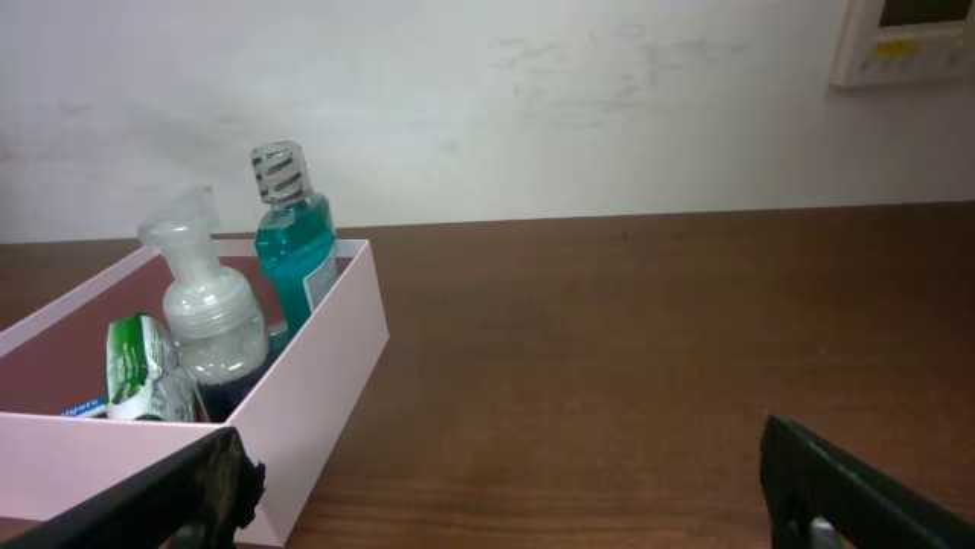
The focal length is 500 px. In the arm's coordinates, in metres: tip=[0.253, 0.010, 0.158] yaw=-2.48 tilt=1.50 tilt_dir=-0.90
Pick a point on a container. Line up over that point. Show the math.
Container: at (69, 456)
Where the gripper would land: below the image
Offset right in the image ≈ -0.210 m
Offset up in the image ≈ 0.099 m
Image right, in the arm's axes = (cos(yaw), sin(yaw)) = (cos(-2.48), sin(-2.48)) = (-0.789, -0.614)
Image up, in the arm's axes = (-sin(yaw), cos(yaw)) = (0.614, -0.789)
Move = offset right × image right + offset up × image up = -0.210 × (-0.789, -0.614) + 0.099 × (0.614, -0.789) = (0.226, 0.051) m
Goal = tip + move = (0.253, 0.010) + (0.226, 0.051) = (0.479, 0.061) m
Length of the move = √(0.226² + 0.051²) = 0.232 m
Lined up already (within 0.02 m)? 0.232 ≥ 0.02, so no
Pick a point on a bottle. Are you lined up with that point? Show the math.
Bottle: at (210, 307)
Where the gripper would land: below the image
Offset right in the image ≈ -0.139 m
Offset up in the image ≈ 0.139 m
Image right, in the arm's axes = (cos(yaw), sin(yaw)) = (cos(-2.48), sin(-2.48)) = (-0.789, -0.614)
Image up, in the arm's axes = (-sin(yaw), cos(yaw)) = (0.614, -0.789)
Move = offset right × image right + offset up × image up = -0.139 × (-0.789, -0.614) + 0.139 × (0.614, -0.789) = (0.195, -0.024) m
Goal = tip + move = (0.253, 0.010) + (0.195, -0.024) = (0.448, -0.014) m
Length of the move = √(0.195² + (-0.024)²) = 0.196 m
Lined up (within 0.02 m)? 0.196 ≥ 0.02, so no
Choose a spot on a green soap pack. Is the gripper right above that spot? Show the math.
Green soap pack: at (150, 386)
Where the gripper would land: below the image
Offset right in the image ≈ -0.214 m
Offset up in the image ≈ 0.163 m
Image right, in the arm's axes = (cos(yaw), sin(yaw)) = (cos(-2.48), sin(-2.48)) = (-0.789, -0.614)
Image up, in the arm's axes = (-sin(yaw), cos(yaw)) = (0.614, -0.789)
Move = offset right × image right + offset up × image up = -0.214 × (-0.789, -0.614) + 0.163 × (0.614, -0.789) = (0.269, 0.003) m
Goal = tip + move = (0.253, 0.010) + (0.269, 0.003) = (0.522, 0.013) m
Length of the move = √(0.269² + 0.003²) = 0.269 m
Lined up (within 0.02 m)? 0.269 ≥ 0.02, so no
